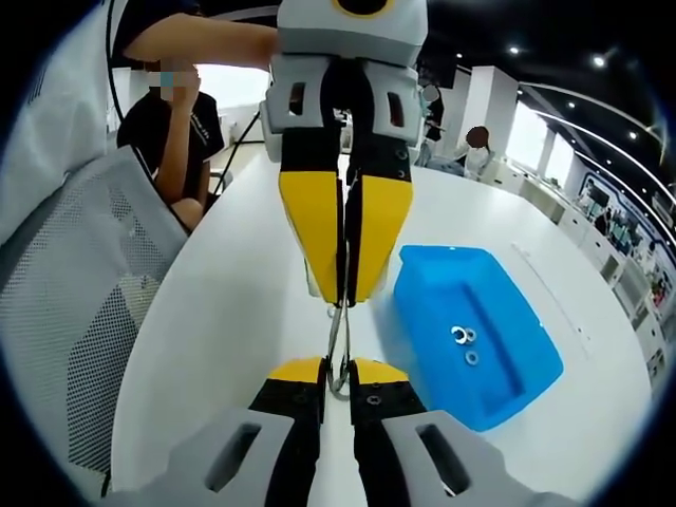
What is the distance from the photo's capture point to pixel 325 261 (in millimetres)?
75

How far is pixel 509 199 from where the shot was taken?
0.688 m

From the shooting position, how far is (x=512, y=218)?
502 millimetres

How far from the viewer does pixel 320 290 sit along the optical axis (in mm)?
76

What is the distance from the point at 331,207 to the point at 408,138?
50 millimetres

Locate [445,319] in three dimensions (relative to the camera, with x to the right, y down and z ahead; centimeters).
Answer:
(10.7, 6.2, 20.4)

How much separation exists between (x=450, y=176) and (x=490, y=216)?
0.964 ft

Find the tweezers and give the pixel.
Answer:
(337,338)

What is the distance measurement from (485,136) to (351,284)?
258.6cm

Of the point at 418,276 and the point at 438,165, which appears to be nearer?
the point at 418,276

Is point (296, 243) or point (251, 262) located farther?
point (296, 243)

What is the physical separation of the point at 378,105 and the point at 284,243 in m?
0.209

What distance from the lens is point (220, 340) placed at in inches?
6.17

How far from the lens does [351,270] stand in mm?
80

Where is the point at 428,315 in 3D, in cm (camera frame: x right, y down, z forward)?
(6.6, 4.2, 15.4)

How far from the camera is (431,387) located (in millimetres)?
141

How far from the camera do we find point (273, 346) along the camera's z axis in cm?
16.3
